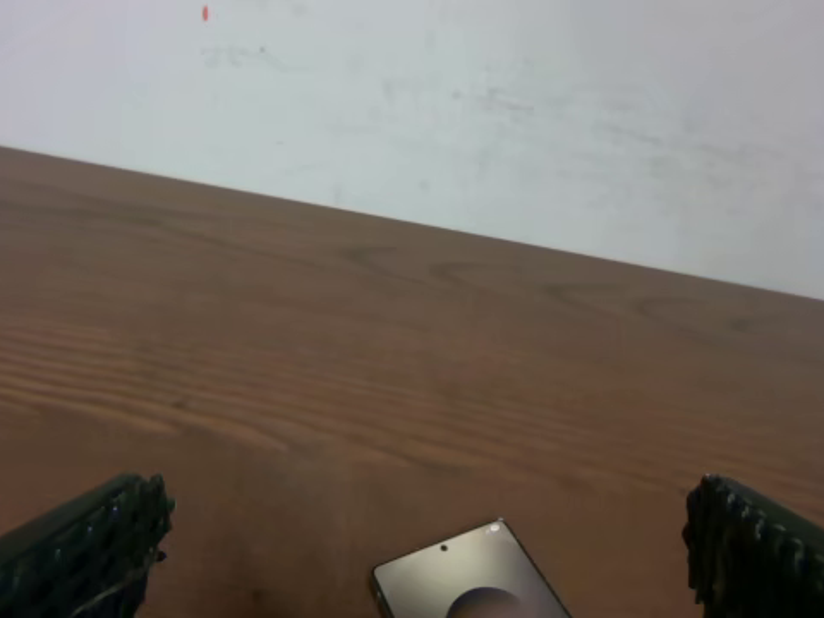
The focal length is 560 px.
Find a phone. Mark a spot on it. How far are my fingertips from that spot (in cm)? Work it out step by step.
Where the fingertips would meet: at (423, 507), depth: about 9.5 cm
Phone: at (467, 577), depth: about 26.2 cm
Ahead = object depth - fingertip depth = 26.2 - 9.5 = 16.7 cm
Right of the fingertips: about 1.9 cm
Down from the fingertips: about 9.3 cm
Distance = sqrt(ahead^2 + right^2 + down^2) = sqrt(16.7^2 + 1.9^2 + 9.3^2) = 19.2 cm
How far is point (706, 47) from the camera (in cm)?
53.8
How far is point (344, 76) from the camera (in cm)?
55.1
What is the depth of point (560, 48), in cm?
53.8
